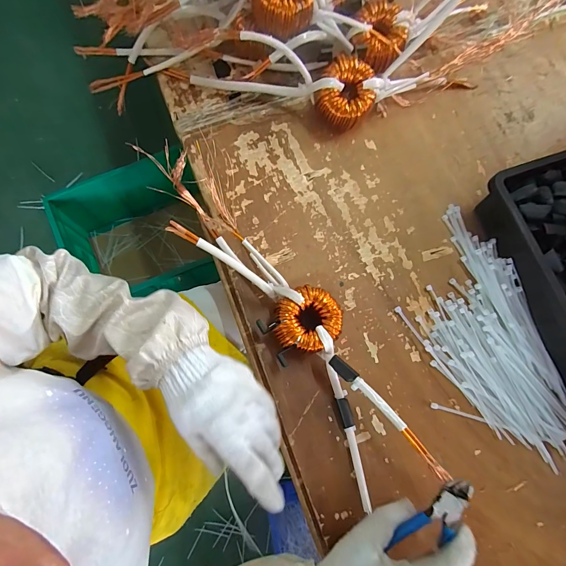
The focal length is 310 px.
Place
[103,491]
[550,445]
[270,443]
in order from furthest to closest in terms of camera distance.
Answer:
1. [550,445]
2. [270,443]
3. [103,491]

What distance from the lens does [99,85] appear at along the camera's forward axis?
47.4 cm

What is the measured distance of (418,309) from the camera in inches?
16.49

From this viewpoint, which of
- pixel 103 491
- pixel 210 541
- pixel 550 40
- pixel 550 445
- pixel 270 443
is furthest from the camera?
pixel 210 541

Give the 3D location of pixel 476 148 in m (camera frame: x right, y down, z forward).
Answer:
(0.270, -0.185, 0.491)

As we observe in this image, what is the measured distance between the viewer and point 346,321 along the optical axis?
408 millimetres

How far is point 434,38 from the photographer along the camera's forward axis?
52.3cm

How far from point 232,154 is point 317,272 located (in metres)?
0.209

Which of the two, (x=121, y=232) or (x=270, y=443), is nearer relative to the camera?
(x=270, y=443)

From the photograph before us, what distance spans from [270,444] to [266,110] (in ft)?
1.490

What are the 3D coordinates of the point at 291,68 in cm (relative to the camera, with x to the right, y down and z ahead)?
(0.9, -31.2, 50.1)

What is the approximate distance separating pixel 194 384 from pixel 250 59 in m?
0.481

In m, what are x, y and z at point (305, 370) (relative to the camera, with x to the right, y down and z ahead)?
(0.027, 0.112, 0.387)

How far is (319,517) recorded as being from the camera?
1.128 feet

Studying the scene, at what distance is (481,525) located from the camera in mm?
350

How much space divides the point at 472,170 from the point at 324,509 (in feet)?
1.608

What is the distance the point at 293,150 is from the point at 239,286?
0.698 ft

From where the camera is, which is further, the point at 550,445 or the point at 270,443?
the point at 550,445

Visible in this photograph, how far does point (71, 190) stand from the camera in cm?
98.4

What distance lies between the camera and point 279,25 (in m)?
0.431

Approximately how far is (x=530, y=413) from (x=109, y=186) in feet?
3.880

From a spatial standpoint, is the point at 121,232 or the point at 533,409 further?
the point at 121,232

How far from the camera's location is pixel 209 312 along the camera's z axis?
481 millimetres
